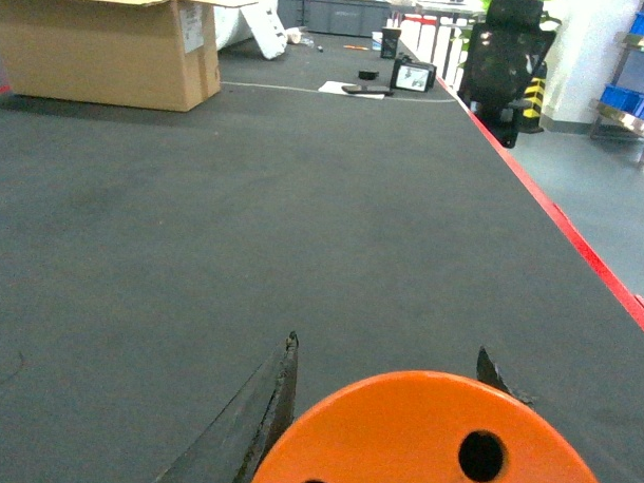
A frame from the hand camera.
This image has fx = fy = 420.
depth to the orange cap @ column 420, row 441	2.4 inches.
the spot at pixel column 124, row 441 depth	13.2 inches.
range to the spot at pixel column 188, row 387	15.1 inches.
larger camera distance the spot at pixel column 63, row 270 or the spot at pixel column 443, row 92	The spot at pixel column 443, row 92.
